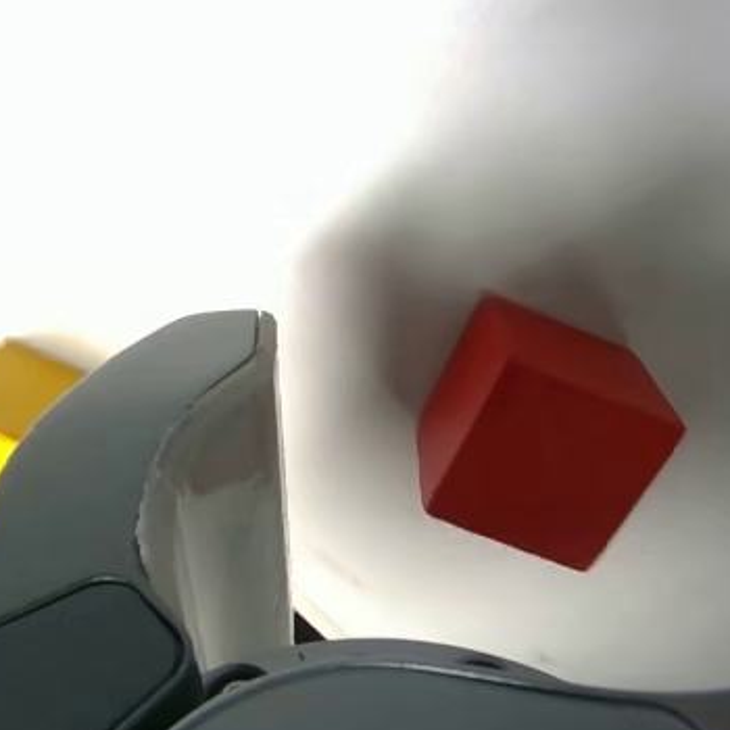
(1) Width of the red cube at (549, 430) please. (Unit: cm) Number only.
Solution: 5.3
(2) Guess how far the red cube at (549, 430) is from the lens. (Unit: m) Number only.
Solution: 0.166
